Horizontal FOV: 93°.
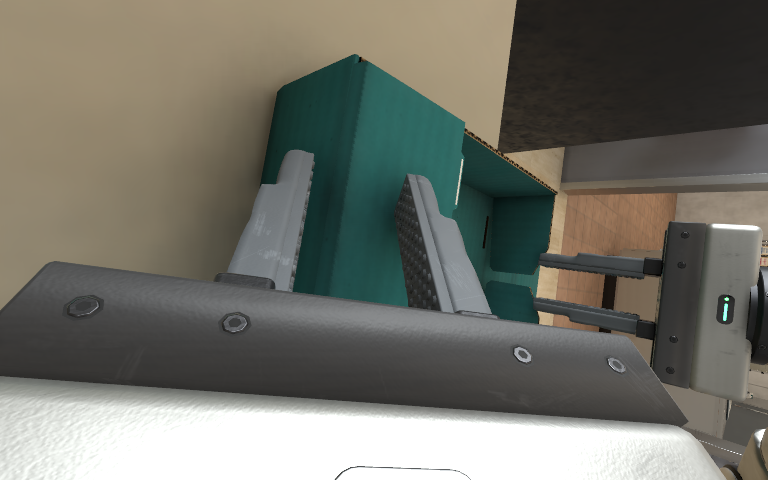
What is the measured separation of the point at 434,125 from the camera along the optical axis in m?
0.173

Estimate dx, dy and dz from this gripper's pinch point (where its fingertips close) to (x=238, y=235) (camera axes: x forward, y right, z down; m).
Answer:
(0.039, -0.064, 0.020)

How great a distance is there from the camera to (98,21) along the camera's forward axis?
145mm

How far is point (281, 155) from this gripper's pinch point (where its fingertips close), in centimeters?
5.4

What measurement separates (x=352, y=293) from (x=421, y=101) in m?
0.092

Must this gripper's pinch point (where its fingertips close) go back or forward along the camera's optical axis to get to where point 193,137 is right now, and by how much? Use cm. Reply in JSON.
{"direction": "forward", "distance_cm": 2.1}

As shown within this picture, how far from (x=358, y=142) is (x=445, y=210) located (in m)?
0.057

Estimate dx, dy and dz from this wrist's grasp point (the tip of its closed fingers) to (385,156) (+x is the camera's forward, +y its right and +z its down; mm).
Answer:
(6, 12, -13)

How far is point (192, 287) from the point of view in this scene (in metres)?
0.061

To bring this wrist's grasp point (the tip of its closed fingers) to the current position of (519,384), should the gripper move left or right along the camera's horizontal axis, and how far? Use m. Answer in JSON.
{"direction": "right", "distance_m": 0.034}

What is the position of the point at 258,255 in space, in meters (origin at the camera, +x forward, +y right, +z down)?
(0.088, -0.030, 0.004)

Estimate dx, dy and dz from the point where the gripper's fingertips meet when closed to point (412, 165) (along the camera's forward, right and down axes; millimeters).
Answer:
(15, 24, -11)

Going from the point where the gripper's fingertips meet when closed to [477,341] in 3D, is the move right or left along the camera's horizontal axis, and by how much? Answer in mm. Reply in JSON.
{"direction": "right", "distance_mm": 28}

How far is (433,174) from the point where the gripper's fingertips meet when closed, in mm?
43

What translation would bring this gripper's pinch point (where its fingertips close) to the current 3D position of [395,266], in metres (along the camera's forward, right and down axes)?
(0.012, 0.016, 0.034)

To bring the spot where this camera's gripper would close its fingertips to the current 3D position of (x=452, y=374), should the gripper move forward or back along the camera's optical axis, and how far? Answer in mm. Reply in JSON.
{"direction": "back", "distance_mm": 90}

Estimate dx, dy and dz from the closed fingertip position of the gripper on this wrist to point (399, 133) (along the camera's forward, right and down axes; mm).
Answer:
(10, 18, -24)

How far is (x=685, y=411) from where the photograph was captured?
117.07 inches

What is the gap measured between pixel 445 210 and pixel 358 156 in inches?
2.16

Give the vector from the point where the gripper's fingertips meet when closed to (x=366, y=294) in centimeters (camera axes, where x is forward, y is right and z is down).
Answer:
(0.3, 0.4, 4.5)
